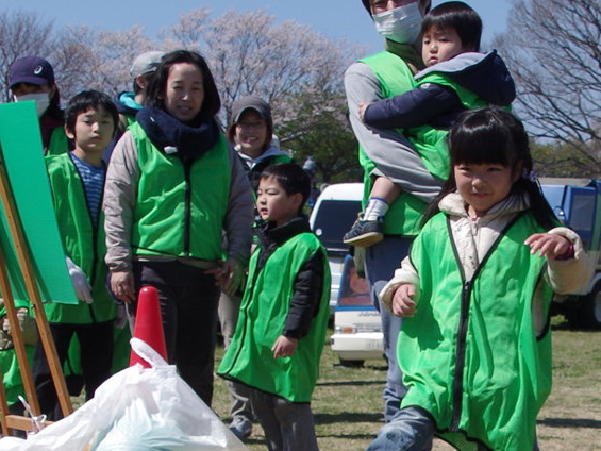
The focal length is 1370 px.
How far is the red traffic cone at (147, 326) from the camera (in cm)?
547.7
